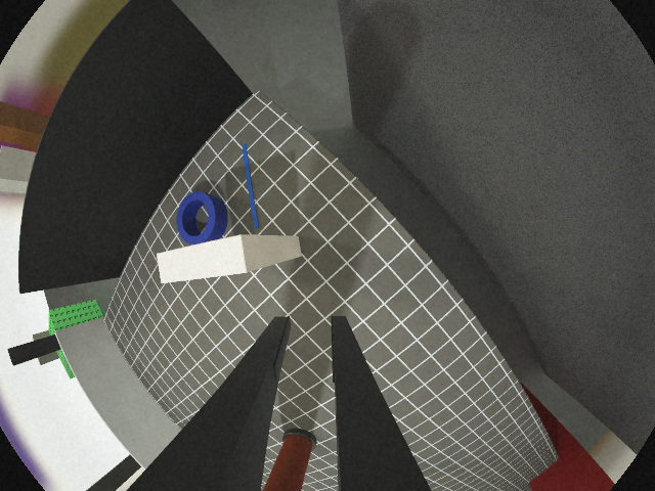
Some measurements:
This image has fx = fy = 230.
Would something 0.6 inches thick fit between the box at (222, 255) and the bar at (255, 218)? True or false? true
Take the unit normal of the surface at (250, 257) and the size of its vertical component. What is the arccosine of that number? 90 deg
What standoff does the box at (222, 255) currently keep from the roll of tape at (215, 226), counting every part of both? 1.8 inches
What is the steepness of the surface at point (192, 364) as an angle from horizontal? 0 deg
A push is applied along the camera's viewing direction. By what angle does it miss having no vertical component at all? 82 deg
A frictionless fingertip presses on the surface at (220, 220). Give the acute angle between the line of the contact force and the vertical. 90 deg
